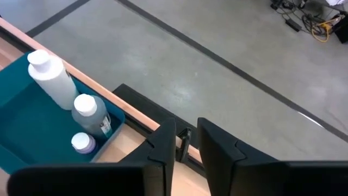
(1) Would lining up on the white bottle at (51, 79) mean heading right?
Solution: no
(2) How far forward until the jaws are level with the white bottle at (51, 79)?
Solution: about 0.180 metres
